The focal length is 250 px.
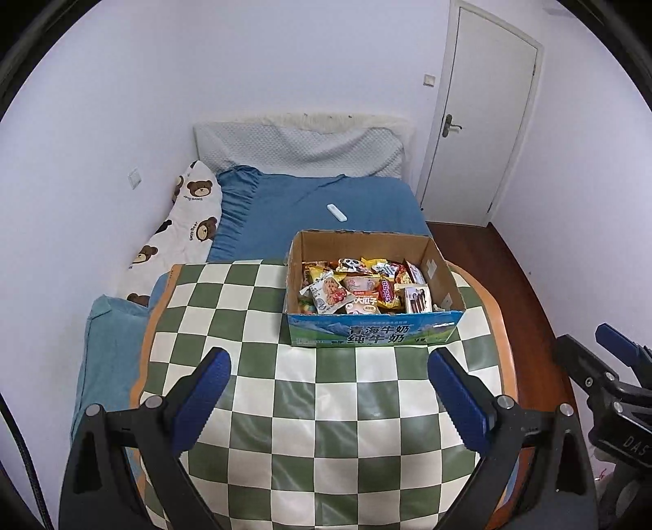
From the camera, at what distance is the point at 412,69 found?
3.773ft

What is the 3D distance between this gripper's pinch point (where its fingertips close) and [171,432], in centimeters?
9.0

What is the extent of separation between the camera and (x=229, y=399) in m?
0.407

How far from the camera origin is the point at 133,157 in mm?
837

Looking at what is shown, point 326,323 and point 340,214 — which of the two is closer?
point 326,323

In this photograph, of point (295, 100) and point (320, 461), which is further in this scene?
point (295, 100)

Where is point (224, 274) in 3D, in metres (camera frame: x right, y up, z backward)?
(-0.264, 0.003, -0.602)

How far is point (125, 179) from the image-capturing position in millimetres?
819

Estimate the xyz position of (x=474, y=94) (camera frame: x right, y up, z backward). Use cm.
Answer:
(106.3, 131.1, -122.2)

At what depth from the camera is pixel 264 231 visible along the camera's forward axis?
1256mm

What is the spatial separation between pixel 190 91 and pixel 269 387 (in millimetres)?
1820

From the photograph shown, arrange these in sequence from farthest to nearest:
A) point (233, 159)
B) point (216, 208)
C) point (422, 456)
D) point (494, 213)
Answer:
point (494, 213) > point (233, 159) > point (216, 208) > point (422, 456)

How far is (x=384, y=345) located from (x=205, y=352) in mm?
367

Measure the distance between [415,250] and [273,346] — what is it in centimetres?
41.8

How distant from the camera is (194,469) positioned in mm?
308

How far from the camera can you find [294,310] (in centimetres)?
48.3

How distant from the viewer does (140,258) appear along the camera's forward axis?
3.093 feet

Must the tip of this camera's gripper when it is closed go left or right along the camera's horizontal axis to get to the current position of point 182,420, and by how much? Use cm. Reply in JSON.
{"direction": "left", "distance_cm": 4.9}

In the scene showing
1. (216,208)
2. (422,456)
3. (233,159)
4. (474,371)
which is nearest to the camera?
(422,456)

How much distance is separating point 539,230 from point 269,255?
79.50 inches

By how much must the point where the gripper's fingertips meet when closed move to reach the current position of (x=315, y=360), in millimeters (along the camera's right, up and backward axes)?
(-25, -132, -342)

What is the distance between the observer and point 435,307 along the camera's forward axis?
0.500m

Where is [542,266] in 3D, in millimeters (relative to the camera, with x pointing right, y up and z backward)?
(1716, 78, -1458)

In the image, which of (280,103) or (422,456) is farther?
(280,103)

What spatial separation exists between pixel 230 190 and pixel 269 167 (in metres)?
0.335

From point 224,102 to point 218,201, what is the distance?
2.366 ft

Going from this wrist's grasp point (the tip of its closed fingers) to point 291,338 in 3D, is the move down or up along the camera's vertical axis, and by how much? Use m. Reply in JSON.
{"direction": "down", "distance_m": 0.084}
